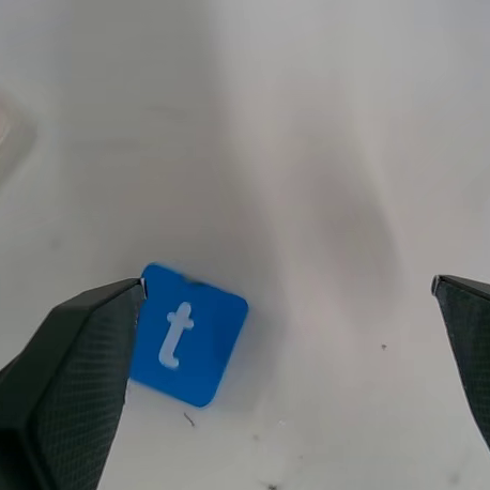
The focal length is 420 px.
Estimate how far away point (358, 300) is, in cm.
13.9
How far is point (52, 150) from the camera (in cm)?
14.3
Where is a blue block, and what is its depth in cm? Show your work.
Location: (189, 323)
Edges: (157, 390), (199, 283)
Size in pixels = √((199 − 157)² + (390 − 283)²) = 115 px
Actual size ≈ 3.2 cm
Depth = focal length × actual size ÷ size in pixels = 420 × 3.2 ÷ 115 = 11.7 cm
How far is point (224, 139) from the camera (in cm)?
14.7
